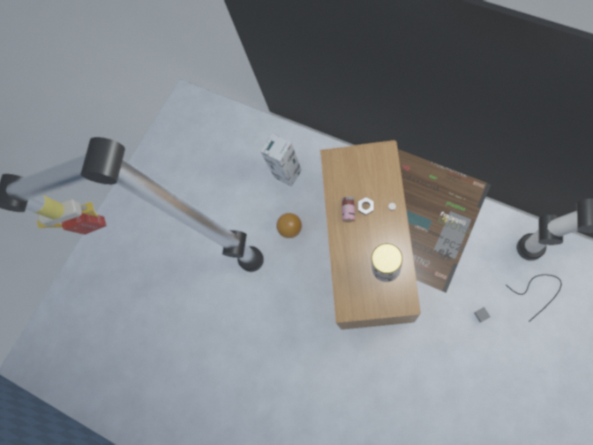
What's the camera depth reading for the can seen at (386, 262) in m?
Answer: 1.13
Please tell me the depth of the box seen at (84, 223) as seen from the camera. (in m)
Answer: 1.27
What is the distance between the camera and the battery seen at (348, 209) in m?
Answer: 1.27
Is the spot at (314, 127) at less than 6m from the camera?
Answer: yes
